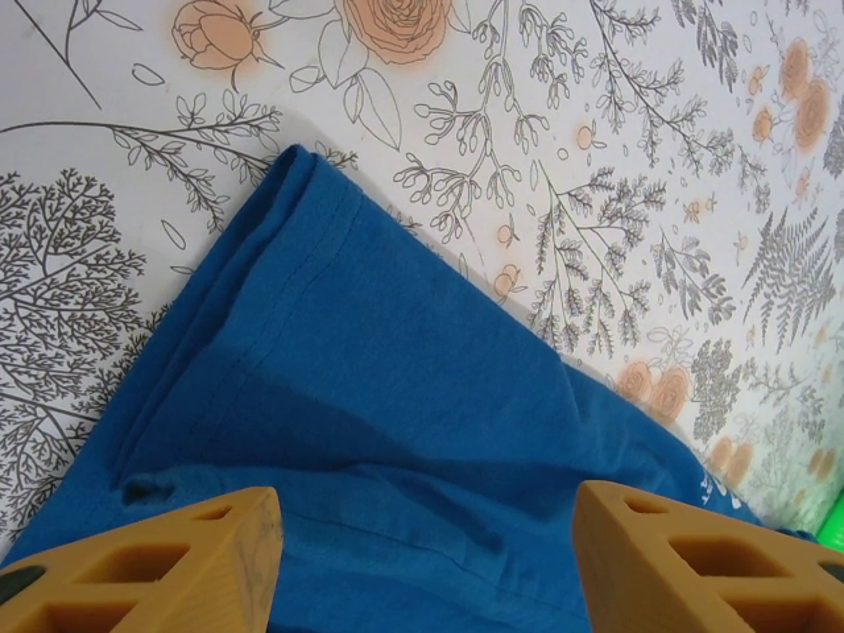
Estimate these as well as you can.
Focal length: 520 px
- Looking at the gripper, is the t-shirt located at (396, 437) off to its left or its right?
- Left.
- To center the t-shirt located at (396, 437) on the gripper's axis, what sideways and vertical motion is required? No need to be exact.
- Left by 1 cm, down by 5 cm.
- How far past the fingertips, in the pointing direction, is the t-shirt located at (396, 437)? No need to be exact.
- Roughly 8 cm.
